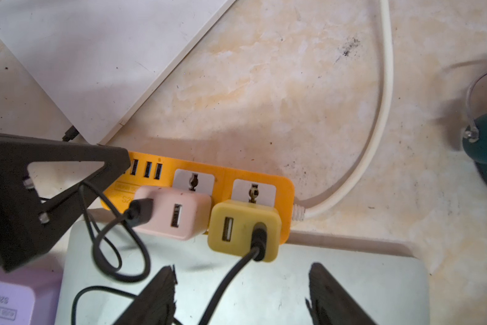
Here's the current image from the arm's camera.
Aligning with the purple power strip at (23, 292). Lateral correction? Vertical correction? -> The move is 17.9 centimeters to the left and 7.7 centimeters down.
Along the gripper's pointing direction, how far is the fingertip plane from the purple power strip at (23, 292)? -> 4.6 centimeters ahead.
